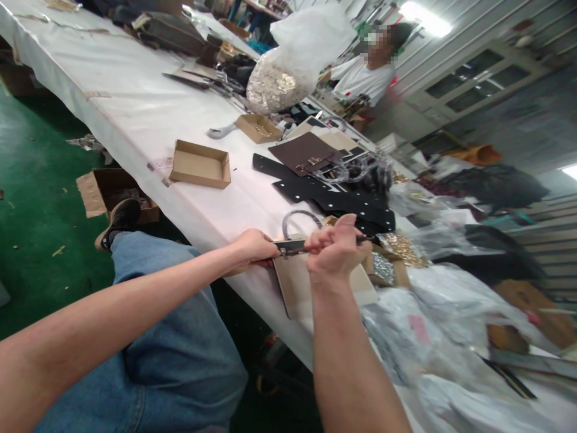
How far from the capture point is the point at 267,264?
42.5cm

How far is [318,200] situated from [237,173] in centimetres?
28.1

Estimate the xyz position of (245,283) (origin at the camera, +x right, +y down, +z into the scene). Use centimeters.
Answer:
(-10.0, 21.2, 43.8)

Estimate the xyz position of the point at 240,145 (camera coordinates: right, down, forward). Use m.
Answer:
(-0.161, -0.327, 0.640)

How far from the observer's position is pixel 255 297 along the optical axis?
17.53 inches

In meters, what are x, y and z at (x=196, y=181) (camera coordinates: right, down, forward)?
(-0.218, -0.115, 0.418)

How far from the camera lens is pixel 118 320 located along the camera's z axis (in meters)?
0.14

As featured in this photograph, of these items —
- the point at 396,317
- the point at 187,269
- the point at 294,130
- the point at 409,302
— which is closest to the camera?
the point at 187,269

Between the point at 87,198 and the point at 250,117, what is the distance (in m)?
0.85

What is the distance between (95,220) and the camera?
27.75 inches

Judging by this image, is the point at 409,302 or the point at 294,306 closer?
the point at 294,306

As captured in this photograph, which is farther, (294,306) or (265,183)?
(265,183)

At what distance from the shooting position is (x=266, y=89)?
2.681 ft

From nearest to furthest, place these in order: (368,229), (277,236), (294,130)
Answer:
1. (277,236)
2. (368,229)
3. (294,130)

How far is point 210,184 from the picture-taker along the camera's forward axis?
17.54 inches

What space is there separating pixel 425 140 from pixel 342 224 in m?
4.36

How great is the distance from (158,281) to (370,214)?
66.1 cm

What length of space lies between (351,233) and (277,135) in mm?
683

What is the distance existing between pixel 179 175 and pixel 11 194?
1102 mm

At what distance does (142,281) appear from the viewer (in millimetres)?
170

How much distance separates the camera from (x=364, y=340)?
1.098 ft

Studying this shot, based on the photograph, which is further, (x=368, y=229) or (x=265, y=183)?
(x=368, y=229)

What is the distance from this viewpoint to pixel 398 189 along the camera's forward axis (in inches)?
42.35
